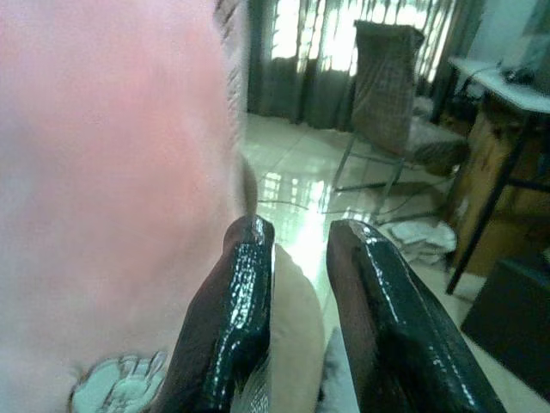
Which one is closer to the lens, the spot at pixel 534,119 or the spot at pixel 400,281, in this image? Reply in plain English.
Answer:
I'd say the spot at pixel 400,281.
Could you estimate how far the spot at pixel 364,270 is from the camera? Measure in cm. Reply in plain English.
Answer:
7.2 cm.
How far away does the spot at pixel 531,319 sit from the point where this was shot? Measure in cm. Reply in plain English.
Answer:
Estimated at 86.9 cm.
